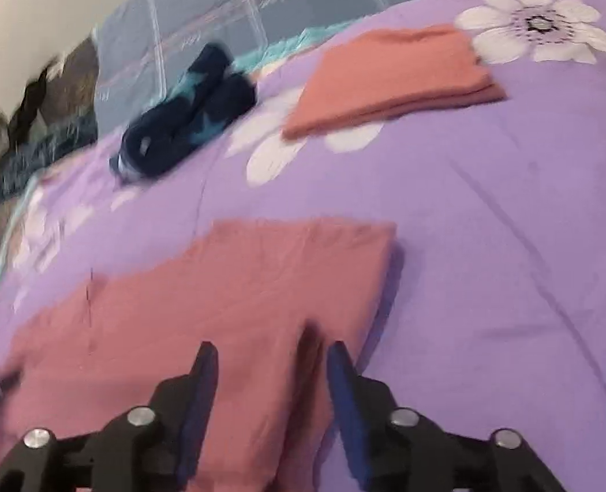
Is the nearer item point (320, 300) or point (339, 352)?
point (339, 352)

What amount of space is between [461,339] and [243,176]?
0.752 feet

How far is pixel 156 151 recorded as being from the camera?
39.7cm

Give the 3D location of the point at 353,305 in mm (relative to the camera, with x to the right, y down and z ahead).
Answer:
(24, 28, 165)

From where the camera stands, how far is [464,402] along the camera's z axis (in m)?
0.120

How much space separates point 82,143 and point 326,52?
0.985 metres

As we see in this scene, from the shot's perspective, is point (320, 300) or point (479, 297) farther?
point (320, 300)

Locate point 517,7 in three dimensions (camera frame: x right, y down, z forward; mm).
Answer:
(323, -348, 358)

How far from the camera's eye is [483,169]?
18.5cm

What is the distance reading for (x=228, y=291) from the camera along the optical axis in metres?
0.226

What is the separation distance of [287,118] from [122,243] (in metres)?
0.221

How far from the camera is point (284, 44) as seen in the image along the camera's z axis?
74.2 cm

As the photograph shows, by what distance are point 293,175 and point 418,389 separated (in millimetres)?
183

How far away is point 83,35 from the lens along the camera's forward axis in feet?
3.446

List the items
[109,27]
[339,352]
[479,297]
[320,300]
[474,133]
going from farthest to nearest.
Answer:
[109,27], [474,133], [320,300], [479,297], [339,352]

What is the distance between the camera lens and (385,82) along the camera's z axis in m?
0.288

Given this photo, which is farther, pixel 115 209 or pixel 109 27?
pixel 109 27

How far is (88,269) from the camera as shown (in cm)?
36.7

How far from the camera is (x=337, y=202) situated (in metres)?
0.225

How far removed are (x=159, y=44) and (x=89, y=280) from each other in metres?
0.834

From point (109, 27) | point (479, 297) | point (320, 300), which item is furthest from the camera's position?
point (109, 27)

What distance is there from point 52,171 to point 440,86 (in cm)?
94.8

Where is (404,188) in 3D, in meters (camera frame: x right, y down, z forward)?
(0.061, -0.035, 0.207)
